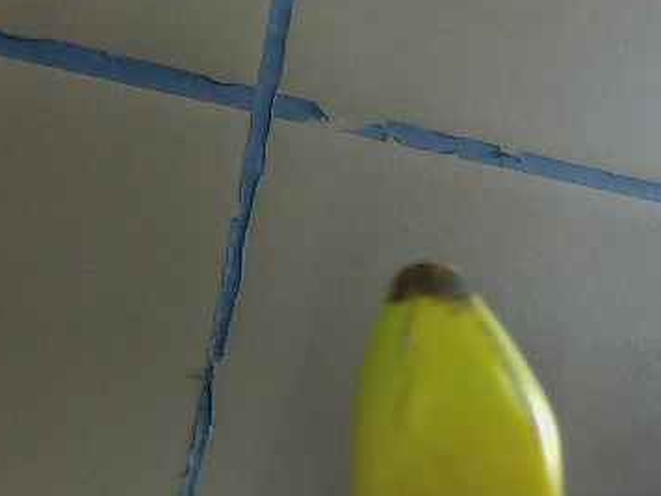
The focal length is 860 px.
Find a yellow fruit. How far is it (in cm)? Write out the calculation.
Pixel: (457, 463)
Edges: (357, 418), (554, 418)
Apparent size = 554 - 357 = 197 px
Actual size ≈ 3.3 cm
Distance = focal length × actual size / apparent size = 860 × 3.3 / 197 = 14.4 cm
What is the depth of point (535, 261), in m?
0.430
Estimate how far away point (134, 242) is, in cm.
32.1
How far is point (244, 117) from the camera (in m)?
0.344
